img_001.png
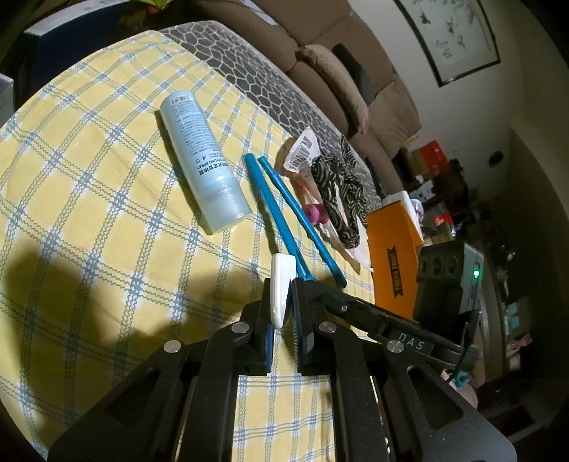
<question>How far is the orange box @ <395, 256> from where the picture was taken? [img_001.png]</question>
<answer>37.0 centimeters</answer>
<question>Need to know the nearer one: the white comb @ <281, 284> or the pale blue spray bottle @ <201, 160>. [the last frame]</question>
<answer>the white comb</answer>
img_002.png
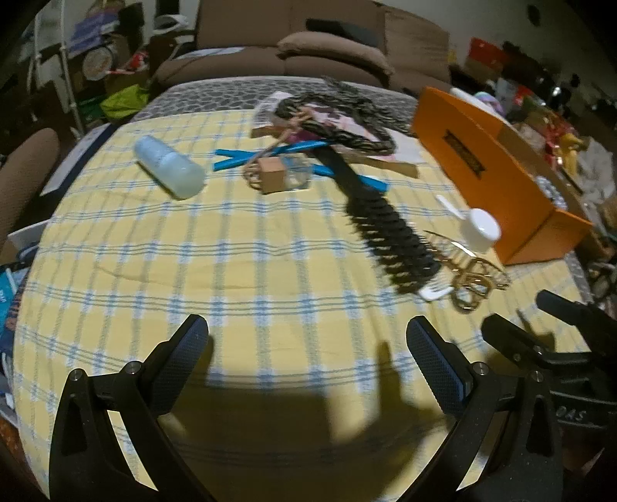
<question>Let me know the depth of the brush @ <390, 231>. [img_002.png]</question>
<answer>16.6 centimeters</answer>
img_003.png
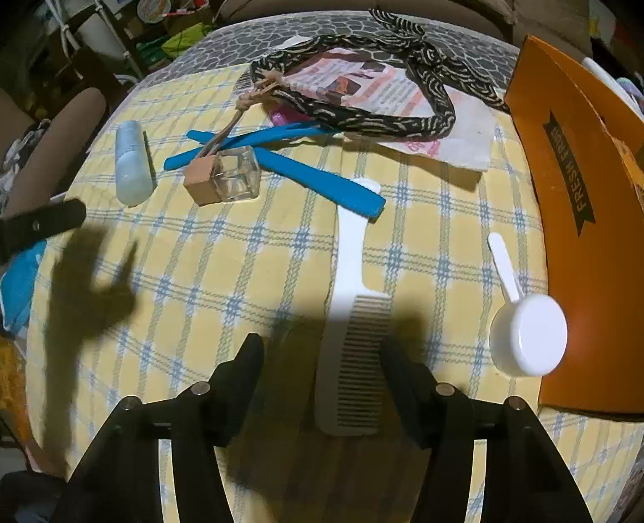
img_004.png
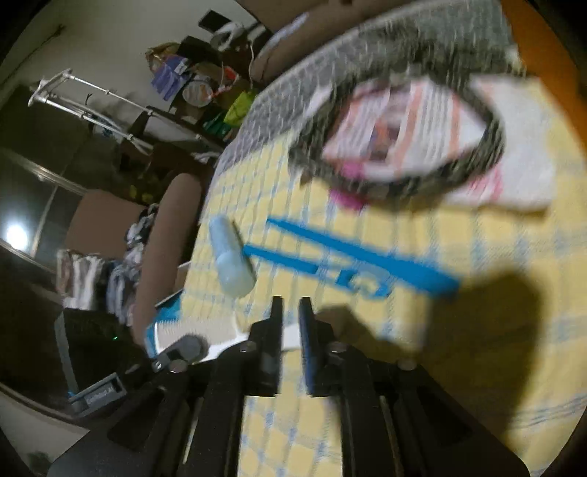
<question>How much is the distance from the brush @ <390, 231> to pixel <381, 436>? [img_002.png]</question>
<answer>13.9 centimeters</answer>
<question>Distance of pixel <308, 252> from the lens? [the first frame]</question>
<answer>24.9 centimeters</answer>
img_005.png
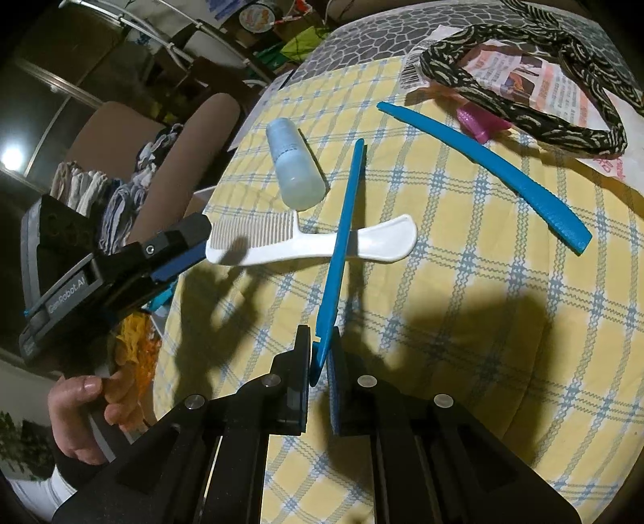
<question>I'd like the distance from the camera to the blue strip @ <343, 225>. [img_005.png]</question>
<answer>13.8 centimeters</answer>
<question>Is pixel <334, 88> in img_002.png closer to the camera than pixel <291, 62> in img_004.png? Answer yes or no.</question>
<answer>yes</answer>
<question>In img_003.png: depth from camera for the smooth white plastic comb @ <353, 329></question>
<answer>12.4 centimeters</answer>
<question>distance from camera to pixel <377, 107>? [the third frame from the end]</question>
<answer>17.2 centimeters</answer>
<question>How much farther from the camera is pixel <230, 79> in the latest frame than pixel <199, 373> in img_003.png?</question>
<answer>55.5 centimeters</answer>
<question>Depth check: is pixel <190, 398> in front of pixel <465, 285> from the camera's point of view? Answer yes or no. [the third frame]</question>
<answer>yes</answer>
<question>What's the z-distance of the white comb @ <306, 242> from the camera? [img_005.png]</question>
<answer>15.4 centimeters</answer>
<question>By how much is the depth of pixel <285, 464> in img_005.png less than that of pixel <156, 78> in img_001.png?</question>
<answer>2.8 centimeters</answer>
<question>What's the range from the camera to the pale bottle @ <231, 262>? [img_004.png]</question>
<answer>23.2 centimeters</answer>
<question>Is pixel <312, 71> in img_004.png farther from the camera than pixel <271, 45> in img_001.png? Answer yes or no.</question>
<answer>no</answer>
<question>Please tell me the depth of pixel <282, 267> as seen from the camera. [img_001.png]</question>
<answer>11.2 centimeters</answer>
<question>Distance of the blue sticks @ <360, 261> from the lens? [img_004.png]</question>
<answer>15.9 centimeters</answer>
